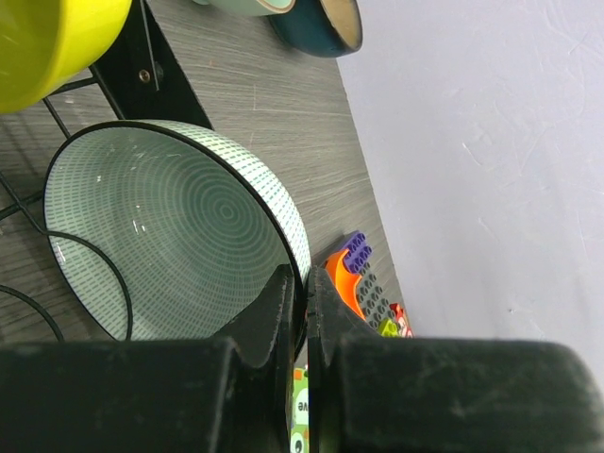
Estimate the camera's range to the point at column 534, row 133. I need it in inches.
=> about 19.8 in
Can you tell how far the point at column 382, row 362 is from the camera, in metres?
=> about 0.033 m
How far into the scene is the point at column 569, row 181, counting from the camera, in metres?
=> about 0.499 m
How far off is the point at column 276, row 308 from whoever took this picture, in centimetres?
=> about 10.0 cm
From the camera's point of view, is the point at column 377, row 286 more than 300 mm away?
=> yes
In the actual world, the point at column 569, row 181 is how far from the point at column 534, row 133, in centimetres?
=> about 7.3 cm
